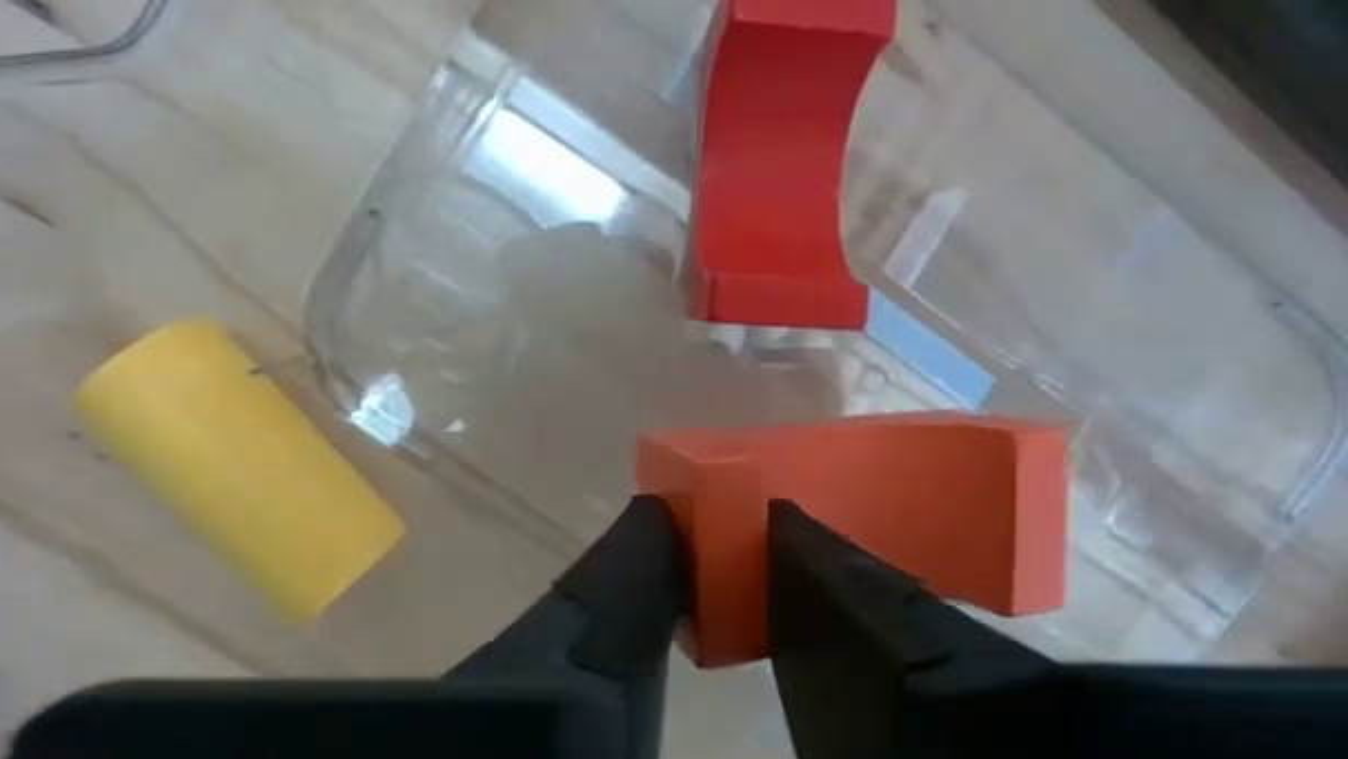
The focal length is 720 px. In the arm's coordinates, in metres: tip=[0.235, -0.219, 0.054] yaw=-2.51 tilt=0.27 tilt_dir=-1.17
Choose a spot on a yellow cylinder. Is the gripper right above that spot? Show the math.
Yellow cylinder: pixel (187, 415)
Spot straight below the gripper: (722, 523)
Error right in the picture ≈ -0.096 m
Error up in the picture ≈ 0.013 m
Picture right, in the arm's axes = (cos(yaw), sin(yaw)) = (cos(-2.51), sin(-2.51)) = (-0.807, -0.590)
Picture up, in the arm's axes = (-sin(yaw), cos(yaw)) = (0.590, -0.807)
Move = error right × picture right + error up × picture up = -0.096 × (-0.807, -0.590) + 0.013 × (0.590, -0.807) = (0.085, 0.046) m
New position = tip + move = (0.235, -0.219) + (0.085, 0.046) = (0.320, -0.173) m
Length of the move = √(0.085² + 0.046²) = 0.097 m
Lined up (within 0.02 m)? 0.097 ≥ 0.02, so no
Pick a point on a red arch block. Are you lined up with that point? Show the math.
Red arch block: pixel (935, 486)
Spot straight below the gripper: (722, 523)
Error right in the picture ≈ 0.037 m
Error up in the picture ≈ 0.003 m
Picture right, in the arm's axes = (cos(yaw), sin(yaw)) = (cos(-2.51), sin(-2.51)) = (-0.807, -0.590)
Picture up, in the arm's axes = (-sin(yaw), cos(yaw)) = (0.590, -0.807)
Move = error right × picture right + error up × picture up = 0.037 × (-0.807, -0.590) + 0.003 × (0.590, -0.807) = (-0.028, -0.024) m
New position = tip + move = (0.235, -0.219) + (-0.028, -0.024) = (0.207, -0.243) m
Length of the move = √((-0.028)² + (-0.024)²) = 0.037 m
Lined up (within 0.02 m)? 0.037 ≥ 0.02, so no
